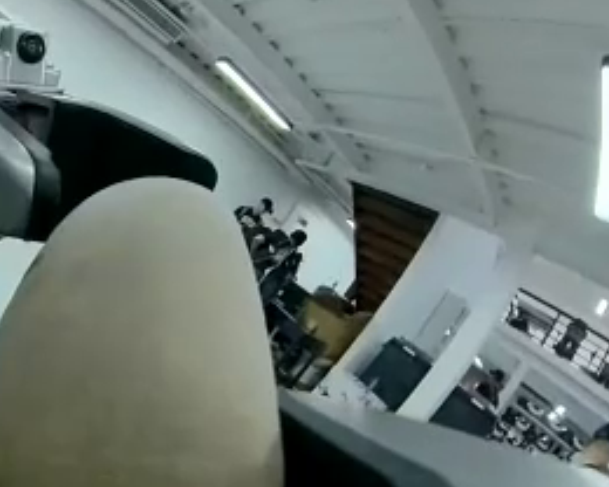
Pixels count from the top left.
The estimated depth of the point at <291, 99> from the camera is 372 cm.
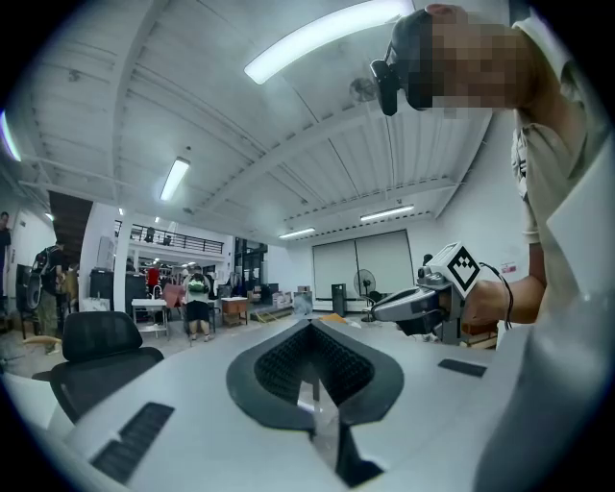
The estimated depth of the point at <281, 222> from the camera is 414 cm.
